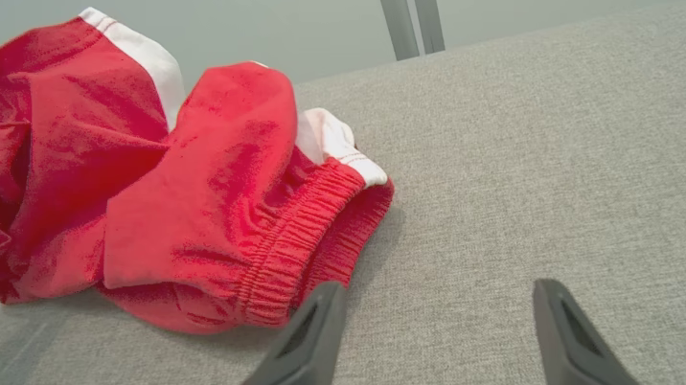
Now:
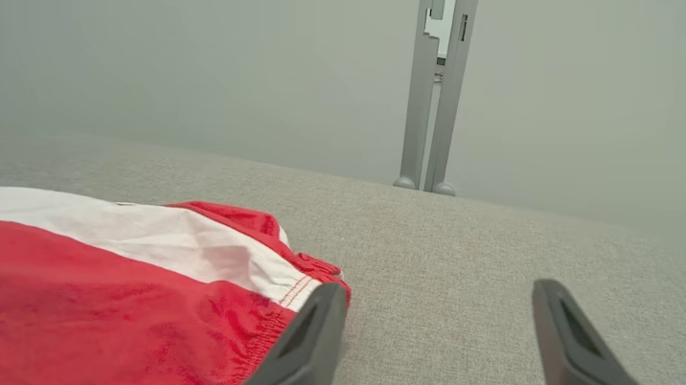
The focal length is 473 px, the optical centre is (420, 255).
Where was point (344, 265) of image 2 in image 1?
[344, 153]
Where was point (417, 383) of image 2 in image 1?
[451, 243]
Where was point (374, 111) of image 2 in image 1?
[343, 2]
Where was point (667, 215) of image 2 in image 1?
out of view
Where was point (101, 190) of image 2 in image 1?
hidden
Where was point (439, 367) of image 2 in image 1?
[472, 218]
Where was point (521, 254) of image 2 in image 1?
[540, 71]
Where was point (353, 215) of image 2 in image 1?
[340, 105]
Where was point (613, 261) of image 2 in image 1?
[655, 39]
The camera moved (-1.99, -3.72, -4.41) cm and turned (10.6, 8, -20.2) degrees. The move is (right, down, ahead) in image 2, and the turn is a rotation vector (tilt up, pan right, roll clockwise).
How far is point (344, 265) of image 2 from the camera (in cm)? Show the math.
In image 1: (344, 153)
Lens distortion: small
With the camera's turn undone = (344, 153) rotated by (-10.6, -8, 20.2) degrees = (304, 207)
Disparity in y = 207 - 265 = -58 px
Pixels from centre = 207 - 255 = -48 px
Depth = (focal length · move down - pixels from centre · move ahead) / disparity = (473 · (-3.72) - (-48) · (-4.41)) / (-58) = (-1759.56 - 211.68) / (-58) = -1971.24 / (-58) = 34.0 cm
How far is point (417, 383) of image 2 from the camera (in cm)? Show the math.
In image 1: (451, 243)
Lens distortion: small
With the camera's turn undone = (451, 243) rotated by (-10.6, -8, 20.2) degrees = (373, 329)
Disparity in y = 329 - 383 = -54 px
Pixels from centre = 329 - 255 = 74 px
Depth = (focal length · move down - pixels from centre · move ahead) / disparity = (473 · (-3.72) - 74 · (-4.41)) / (-54) = (-1759.56 - (-326.34)) / (-54) = -1433.22 / (-54) = 26.5 cm
